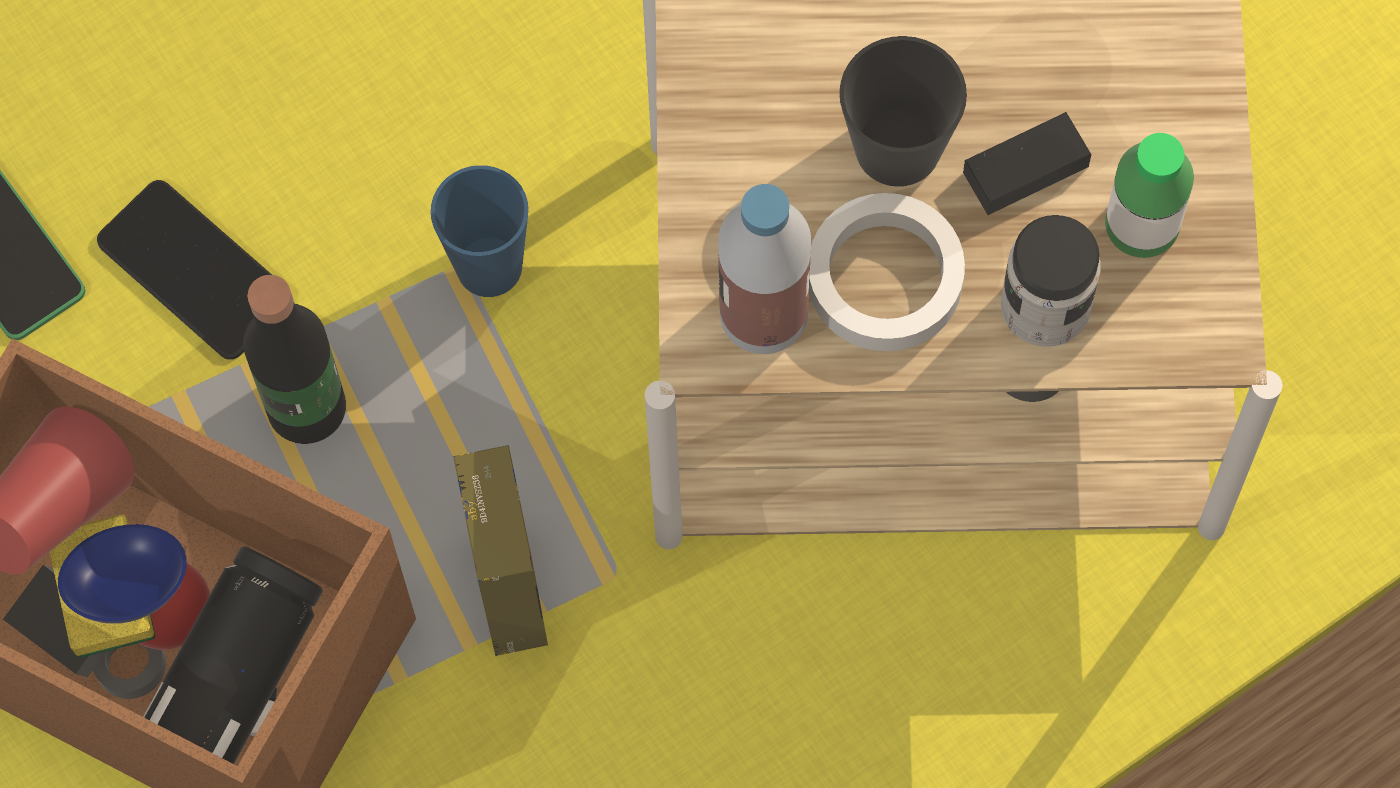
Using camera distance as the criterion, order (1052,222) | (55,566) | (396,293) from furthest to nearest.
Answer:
(396,293) > (55,566) > (1052,222)

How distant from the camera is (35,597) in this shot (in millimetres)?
2674

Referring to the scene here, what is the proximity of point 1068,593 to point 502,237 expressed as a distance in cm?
50.7

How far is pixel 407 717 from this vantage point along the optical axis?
2703 millimetres

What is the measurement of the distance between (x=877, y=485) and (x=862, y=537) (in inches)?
1.61

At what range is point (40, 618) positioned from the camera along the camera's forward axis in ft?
8.765

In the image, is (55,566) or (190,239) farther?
(190,239)

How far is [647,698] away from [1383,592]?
0.551 m

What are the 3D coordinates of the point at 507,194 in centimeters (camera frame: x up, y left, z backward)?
(14.8, 14.3, -275.0)

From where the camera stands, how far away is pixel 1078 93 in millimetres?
2525

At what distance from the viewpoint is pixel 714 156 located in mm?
2512

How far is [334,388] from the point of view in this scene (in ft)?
8.922

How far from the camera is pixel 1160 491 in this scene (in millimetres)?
2750

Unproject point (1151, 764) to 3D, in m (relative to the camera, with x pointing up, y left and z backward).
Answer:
(-0.344, -0.419, -3.438)

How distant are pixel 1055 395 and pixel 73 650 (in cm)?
71.1

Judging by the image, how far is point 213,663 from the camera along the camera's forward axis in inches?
101.26

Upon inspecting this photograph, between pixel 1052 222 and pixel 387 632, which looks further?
pixel 387 632
